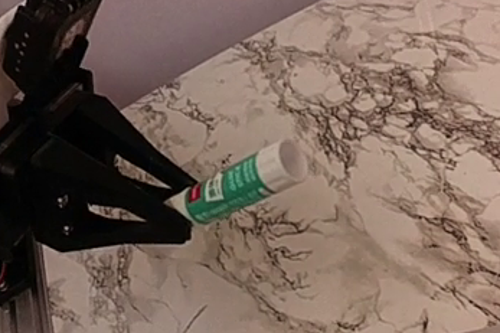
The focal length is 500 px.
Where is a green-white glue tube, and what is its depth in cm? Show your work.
Location: (277, 167)
Edge pixels: (229, 167), (249, 206)
Size in pixels = sqrt((249 - 229)**2 + (206 - 167)**2) = 44 px
True size ~ 1.8 cm
Distance = focal length * true size / size in pixels = 500 * 1.8 / 44 = 20.5 cm
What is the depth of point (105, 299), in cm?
40.7
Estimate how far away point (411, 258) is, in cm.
33.4
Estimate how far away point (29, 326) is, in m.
0.414
